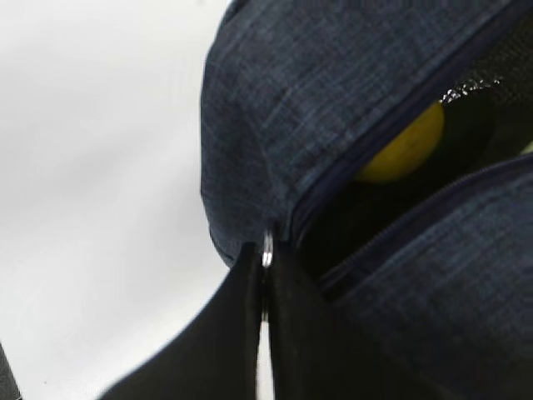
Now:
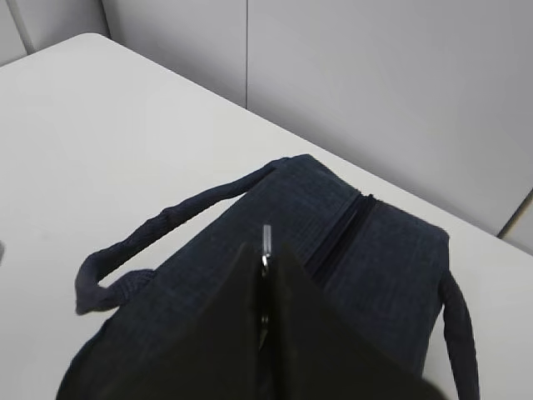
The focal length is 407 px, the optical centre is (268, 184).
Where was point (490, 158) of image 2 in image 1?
out of view
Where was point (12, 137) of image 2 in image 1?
out of view
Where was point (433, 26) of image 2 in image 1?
out of view
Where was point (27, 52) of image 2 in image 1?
out of view
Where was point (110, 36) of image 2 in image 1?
out of view
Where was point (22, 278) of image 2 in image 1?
[175, 44]
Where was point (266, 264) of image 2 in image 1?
on the gripper
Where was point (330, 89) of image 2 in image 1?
out of view
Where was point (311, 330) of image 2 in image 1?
on the gripper
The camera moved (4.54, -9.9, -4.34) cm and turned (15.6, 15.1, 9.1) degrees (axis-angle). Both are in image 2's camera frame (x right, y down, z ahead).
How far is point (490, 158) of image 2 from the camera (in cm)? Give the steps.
Same point in image 1: out of view, so can't triangulate
Depth by eye ≈ 42.1 cm
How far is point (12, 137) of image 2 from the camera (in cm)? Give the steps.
Same point in image 1: out of view, so can't triangulate
Depth by eye ≈ 56.4 cm
